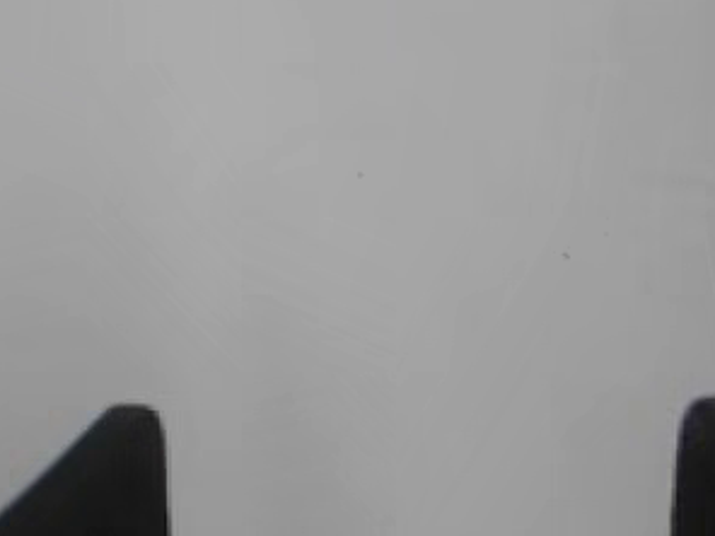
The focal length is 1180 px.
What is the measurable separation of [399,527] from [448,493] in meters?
0.02

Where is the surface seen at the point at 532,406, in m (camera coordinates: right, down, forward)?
(0.055, 0.043, 0.378)

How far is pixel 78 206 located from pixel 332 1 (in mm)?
145

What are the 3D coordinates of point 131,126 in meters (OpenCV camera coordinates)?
(-0.087, -0.055, 0.458)

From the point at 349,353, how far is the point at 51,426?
95 millimetres

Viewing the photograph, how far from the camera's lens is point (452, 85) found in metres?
0.47

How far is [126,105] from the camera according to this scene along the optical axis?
0.47m

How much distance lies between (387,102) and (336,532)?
0.584 ft

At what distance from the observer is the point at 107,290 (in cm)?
41.0

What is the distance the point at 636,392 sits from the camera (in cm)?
38.0

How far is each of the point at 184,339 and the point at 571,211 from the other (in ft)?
0.47

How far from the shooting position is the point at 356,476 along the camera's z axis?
1.200 feet

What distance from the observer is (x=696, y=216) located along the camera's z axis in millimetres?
423

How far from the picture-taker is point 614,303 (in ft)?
1.31

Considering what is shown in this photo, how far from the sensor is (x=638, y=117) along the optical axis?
17.89 inches

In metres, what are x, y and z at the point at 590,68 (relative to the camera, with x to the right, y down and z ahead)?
(0.094, -0.080, 0.471)

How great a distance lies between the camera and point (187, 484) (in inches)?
14.40

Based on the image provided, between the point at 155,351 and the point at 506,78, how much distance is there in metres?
0.18
